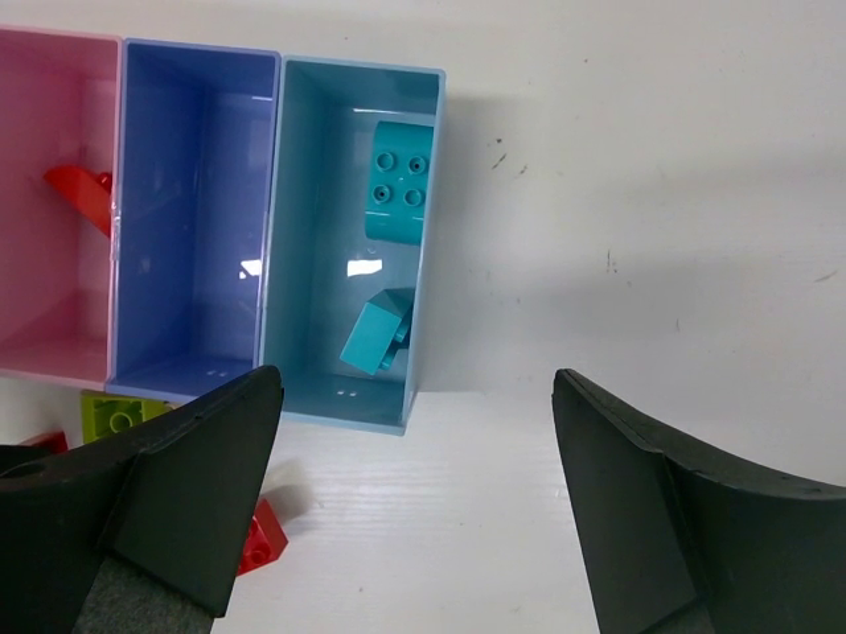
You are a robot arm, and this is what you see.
Operator: Is the light blue bin at (324, 271) less than 42 cm away from the gripper tips or not?
Robot: yes
